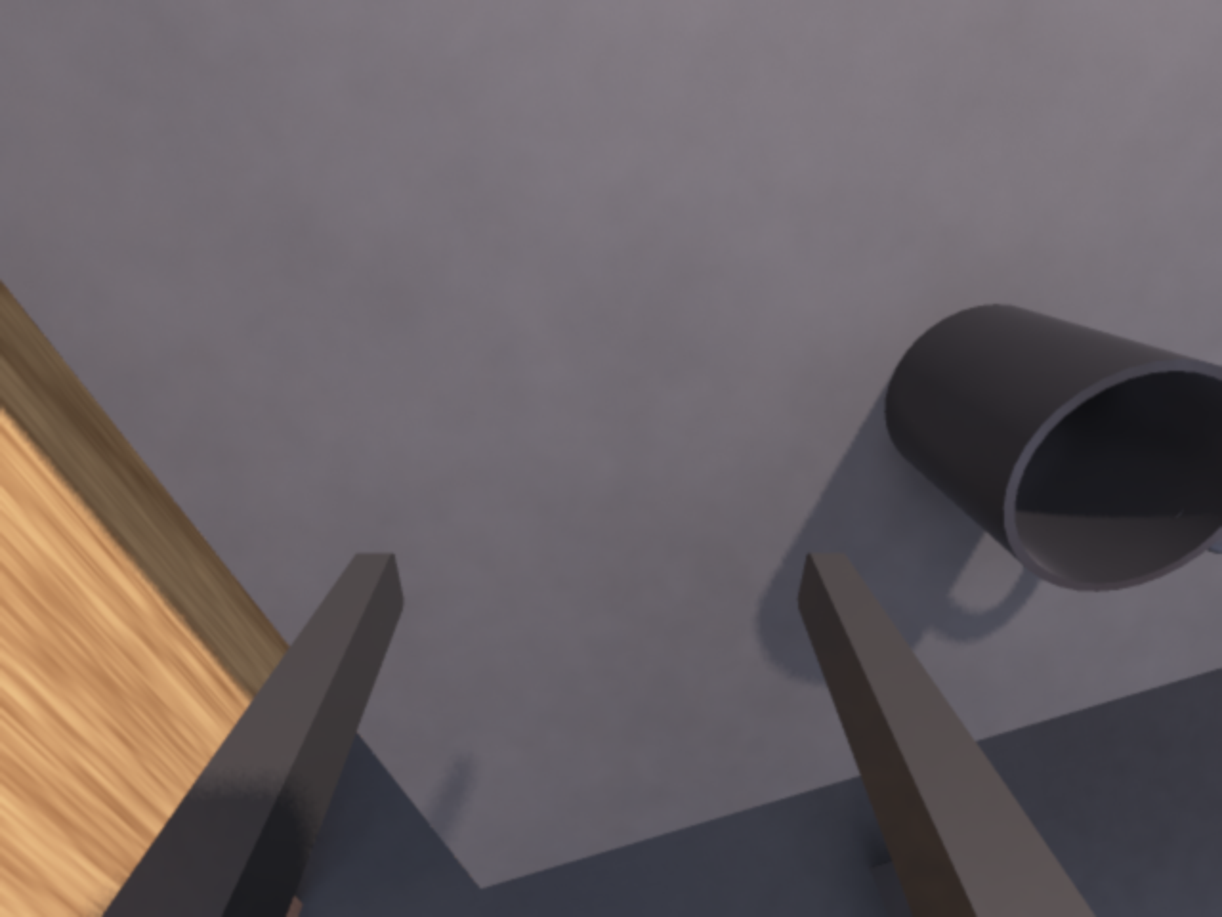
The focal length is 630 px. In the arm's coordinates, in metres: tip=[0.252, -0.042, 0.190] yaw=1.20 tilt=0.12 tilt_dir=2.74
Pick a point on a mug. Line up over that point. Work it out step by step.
Mug: at (1093, 470)
Spot straight below the gripper: (600, 362)
Error right in the image ≈ 0.179 m
Error up in the image ≈ -0.030 m
Image right, in the arm's axes = (cos(yaw), sin(yaw)) = (cos(1.20), sin(1.20)) = (0.362, 0.932)
Image up, in the arm's axes = (-sin(yaw), cos(yaw)) = (-0.932, 0.362)
Move = error right * image right + error up * image up = 0.179 * (0.362, 0.932) + (-0.030) * (-0.932, 0.362) = (0.093, 0.156) m
New position = tip + move = (0.252, -0.042) + (0.093, 0.156) = (0.345, 0.114) m
Distance to move = sqrt(0.093^2 + 0.156^2) = 0.182 m
Lined up already (within 0.02 m)? 0.182 >= 0.02, so no
